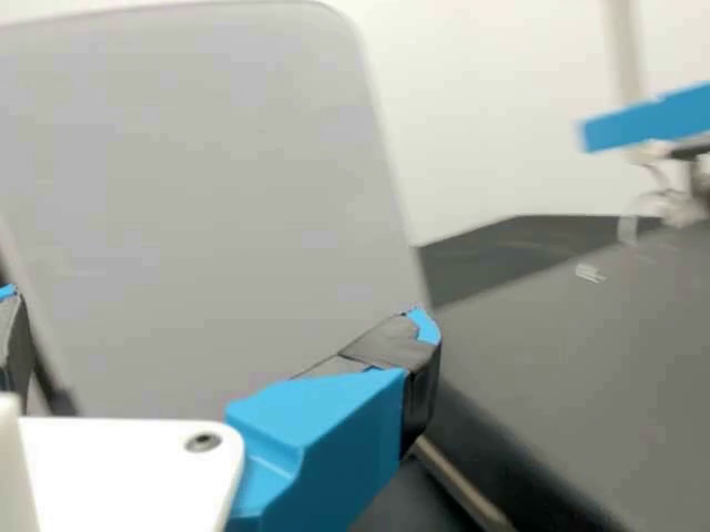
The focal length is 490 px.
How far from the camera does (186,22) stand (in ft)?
1.01

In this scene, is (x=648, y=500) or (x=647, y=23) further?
(x=647, y=23)

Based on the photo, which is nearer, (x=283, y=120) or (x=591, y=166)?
(x=283, y=120)

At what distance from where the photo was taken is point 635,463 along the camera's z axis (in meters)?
0.17

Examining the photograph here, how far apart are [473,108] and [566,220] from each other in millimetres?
399

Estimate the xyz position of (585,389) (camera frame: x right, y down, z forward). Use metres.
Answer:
(0.104, 0.054, 0.224)

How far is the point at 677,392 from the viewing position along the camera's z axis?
20.6cm

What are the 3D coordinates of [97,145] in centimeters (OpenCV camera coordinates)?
(-15.0, -7.2, 29.4)

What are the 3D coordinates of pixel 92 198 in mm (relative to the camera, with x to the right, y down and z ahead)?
(-153, -41, 295)

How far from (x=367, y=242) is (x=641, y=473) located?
235 millimetres

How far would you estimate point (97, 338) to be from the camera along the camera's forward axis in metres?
0.30

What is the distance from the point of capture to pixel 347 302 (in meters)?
0.37

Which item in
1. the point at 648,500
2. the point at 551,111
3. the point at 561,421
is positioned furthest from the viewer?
the point at 551,111

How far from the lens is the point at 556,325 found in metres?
0.29

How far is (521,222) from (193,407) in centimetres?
115.8

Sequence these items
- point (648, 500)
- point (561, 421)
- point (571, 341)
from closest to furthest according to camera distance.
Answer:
point (648, 500)
point (561, 421)
point (571, 341)

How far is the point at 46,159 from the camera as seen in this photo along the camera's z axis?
28.4 cm

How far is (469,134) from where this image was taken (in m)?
1.37

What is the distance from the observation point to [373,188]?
14.57 inches

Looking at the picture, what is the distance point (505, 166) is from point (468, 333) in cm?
117.2

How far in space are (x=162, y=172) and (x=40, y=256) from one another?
83mm

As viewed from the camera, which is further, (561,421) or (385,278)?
(385,278)

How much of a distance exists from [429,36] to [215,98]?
1.13 meters
